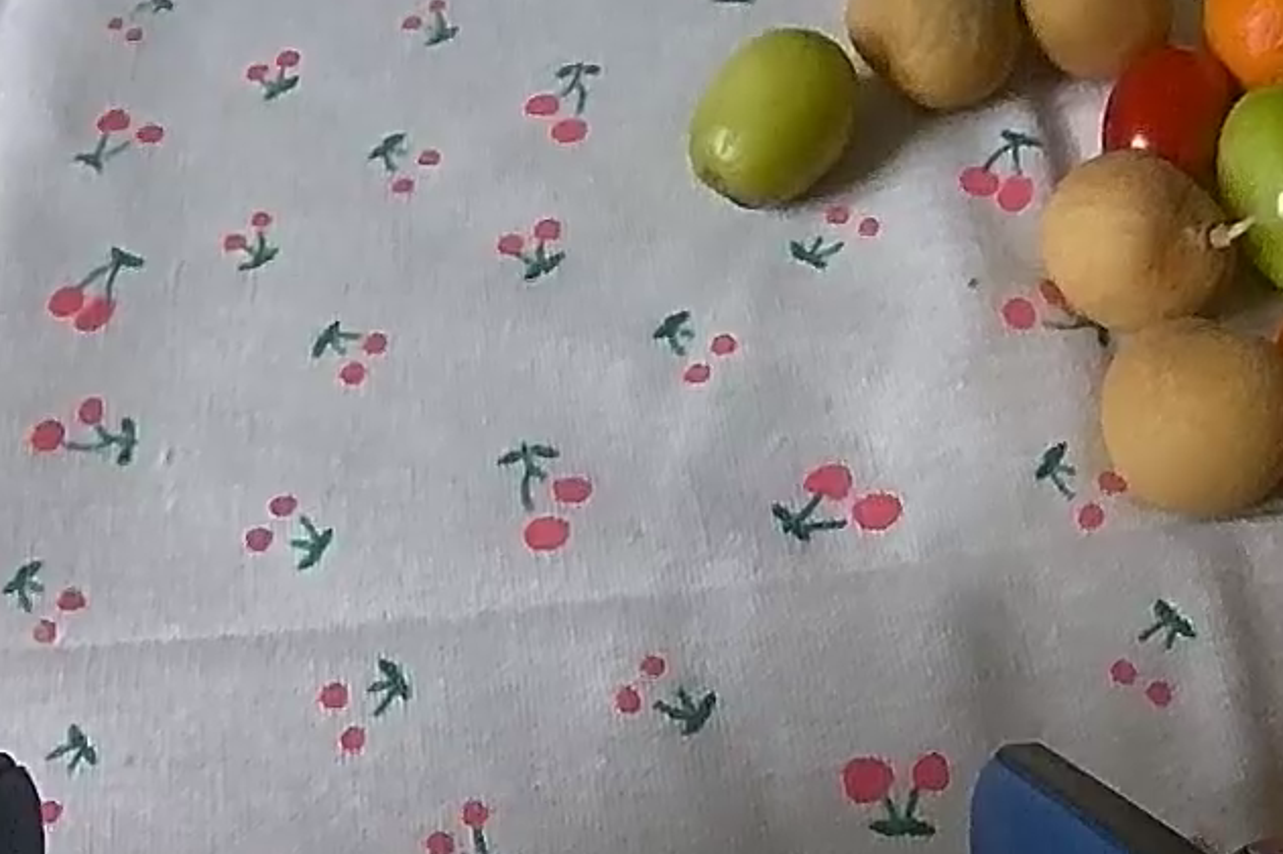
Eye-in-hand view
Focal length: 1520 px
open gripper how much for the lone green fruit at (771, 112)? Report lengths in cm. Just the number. 2.6
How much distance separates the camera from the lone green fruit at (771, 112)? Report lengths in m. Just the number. 0.237
